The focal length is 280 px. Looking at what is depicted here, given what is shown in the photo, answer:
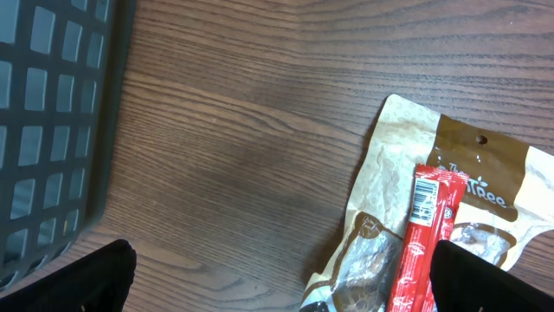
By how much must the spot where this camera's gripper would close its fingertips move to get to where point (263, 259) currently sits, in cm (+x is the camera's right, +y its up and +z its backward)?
(-1.3, -6.2, -16.8)

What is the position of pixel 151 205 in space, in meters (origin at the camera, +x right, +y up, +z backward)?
(-0.127, -0.049, -0.279)

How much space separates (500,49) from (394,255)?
0.593 ft

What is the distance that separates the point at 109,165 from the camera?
0.914ft

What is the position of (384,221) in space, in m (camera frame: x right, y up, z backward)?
(0.084, -0.051, -0.222)

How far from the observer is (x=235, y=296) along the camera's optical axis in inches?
10.68

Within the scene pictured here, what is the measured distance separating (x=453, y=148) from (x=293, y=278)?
17.5 cm

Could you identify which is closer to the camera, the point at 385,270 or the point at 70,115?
the point at 70,115

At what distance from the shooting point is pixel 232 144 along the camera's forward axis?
26.0cm

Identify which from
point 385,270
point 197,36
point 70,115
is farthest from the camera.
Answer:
point 197,36

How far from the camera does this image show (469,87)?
222 millimetres

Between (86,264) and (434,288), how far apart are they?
0.101 meters

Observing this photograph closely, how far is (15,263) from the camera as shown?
0.187 meters

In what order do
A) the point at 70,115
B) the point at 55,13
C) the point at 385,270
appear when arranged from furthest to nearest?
the point at 385,270, the point at 70,115, the point at 55,13

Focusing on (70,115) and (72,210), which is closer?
(70,115)

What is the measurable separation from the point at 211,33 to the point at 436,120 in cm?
20.7

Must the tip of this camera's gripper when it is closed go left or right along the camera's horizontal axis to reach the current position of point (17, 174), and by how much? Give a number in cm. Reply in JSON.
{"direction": "left", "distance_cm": 16.2}

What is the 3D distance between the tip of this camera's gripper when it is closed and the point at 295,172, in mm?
158

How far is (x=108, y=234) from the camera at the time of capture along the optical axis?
291 millimetres

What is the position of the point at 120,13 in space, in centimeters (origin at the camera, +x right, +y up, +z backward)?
(-13.8, 12.6, -24.4)

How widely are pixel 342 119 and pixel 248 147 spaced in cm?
8.7

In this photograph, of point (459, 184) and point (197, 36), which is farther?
point (197, 36)

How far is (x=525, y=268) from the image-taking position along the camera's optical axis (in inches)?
8.85

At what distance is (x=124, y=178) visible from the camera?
0.282m

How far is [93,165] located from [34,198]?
0.064 metres

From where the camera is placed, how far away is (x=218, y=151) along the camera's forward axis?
0.861 ft

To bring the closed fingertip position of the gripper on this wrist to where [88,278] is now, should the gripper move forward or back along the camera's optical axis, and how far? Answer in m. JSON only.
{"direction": "back", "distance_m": 0.020}
